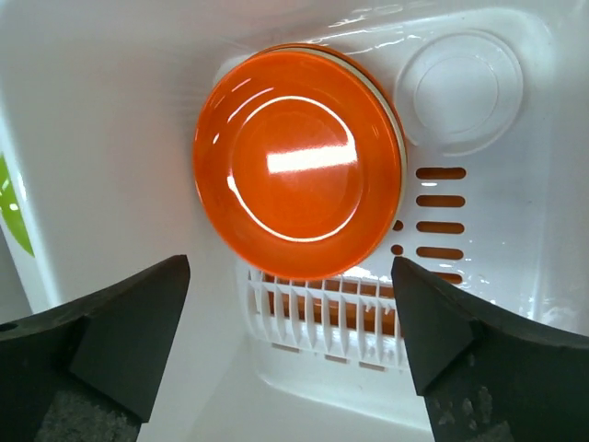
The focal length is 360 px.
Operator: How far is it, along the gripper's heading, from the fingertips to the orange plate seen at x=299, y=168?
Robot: 0.096m along the approach axis.
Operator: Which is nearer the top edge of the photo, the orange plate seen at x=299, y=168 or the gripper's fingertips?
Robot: The orange plate seen at x=299, y=168 is nearer the top of the photo than the gripper's fingertips.
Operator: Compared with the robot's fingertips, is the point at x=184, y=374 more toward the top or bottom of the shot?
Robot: The point at x=184, y=374 is nearer the bottom of the shot than the robot's fingertips.
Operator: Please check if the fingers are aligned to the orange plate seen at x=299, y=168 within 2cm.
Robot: No
